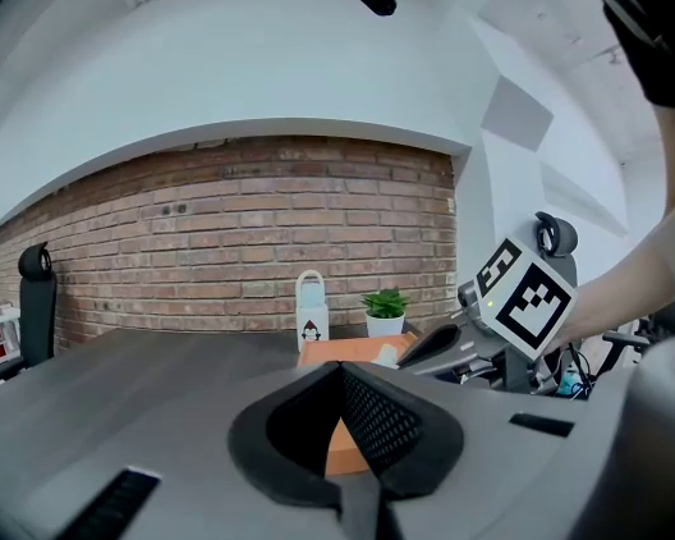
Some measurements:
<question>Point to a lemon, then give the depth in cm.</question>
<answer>No lemon in view, so I can't say.</answer>
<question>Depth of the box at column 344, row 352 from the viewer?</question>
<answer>37.0 centimetres</answer>
